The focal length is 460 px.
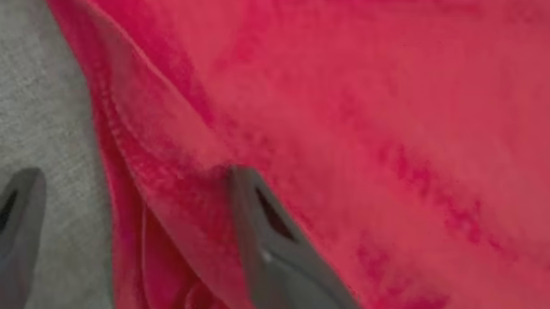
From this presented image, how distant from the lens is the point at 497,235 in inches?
7.05

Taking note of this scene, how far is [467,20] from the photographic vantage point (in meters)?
0.170

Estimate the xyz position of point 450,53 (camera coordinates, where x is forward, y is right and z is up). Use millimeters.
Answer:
(167, 55, 33)

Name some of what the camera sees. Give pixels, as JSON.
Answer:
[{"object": "red cloth", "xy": [391, 117]}]

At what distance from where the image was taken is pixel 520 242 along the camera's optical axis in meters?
0.185

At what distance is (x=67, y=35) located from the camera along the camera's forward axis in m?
0.094

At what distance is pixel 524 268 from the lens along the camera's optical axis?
0.619 ft

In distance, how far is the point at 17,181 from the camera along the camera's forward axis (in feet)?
0.279

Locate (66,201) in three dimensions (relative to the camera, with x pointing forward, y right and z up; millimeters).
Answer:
(97, -47, -11)

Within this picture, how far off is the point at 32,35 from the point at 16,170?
3.0 centimetres

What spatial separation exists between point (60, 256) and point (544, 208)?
0.557 ft

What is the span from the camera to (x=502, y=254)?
18.1cm

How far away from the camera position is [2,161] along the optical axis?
0.291 feet
